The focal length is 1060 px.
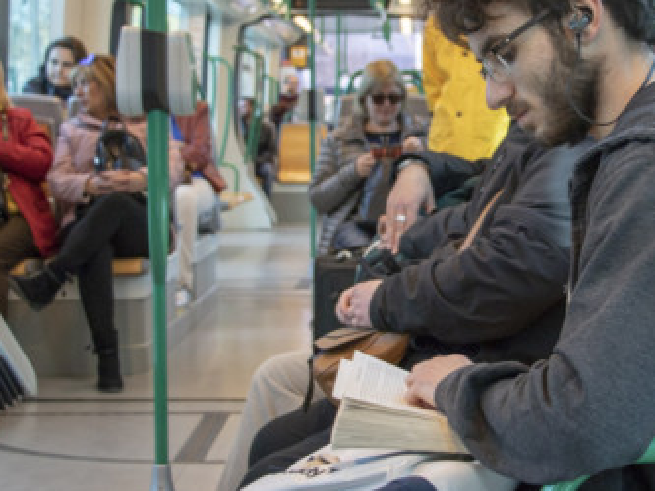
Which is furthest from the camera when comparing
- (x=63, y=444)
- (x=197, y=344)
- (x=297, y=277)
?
(x=297, y=277)

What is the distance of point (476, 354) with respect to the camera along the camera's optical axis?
1.86 m

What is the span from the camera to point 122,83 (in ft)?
9.47

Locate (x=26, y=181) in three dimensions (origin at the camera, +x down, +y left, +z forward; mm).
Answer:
(-281, 1316, 4652)

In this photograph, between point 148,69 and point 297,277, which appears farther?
point 297,277

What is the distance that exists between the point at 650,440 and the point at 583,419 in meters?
0.07

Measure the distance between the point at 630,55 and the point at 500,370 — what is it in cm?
44

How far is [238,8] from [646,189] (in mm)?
13238

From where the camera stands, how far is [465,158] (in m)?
3.72

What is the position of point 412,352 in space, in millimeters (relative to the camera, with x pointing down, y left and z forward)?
(200, -159, 2003)

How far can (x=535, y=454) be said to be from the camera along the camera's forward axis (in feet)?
3.55

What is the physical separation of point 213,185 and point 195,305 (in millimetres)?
774

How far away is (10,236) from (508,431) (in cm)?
381

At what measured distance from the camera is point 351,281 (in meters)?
3.35

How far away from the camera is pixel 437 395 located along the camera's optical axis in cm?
125

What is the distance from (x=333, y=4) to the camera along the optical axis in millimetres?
14477

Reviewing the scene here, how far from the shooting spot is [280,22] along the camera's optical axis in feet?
56.2

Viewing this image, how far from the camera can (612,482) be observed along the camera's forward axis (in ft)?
3.74

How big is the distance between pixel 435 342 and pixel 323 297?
1.37m

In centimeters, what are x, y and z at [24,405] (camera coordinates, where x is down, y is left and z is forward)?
(61, 116, 413)

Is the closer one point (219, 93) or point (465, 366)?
point (465, 366)

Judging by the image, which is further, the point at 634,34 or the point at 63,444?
the point at 63,444

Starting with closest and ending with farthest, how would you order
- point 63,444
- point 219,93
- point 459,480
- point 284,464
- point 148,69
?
point 459,480 → point 284,464 → point 148,69 → point 63,444 → point 219,93
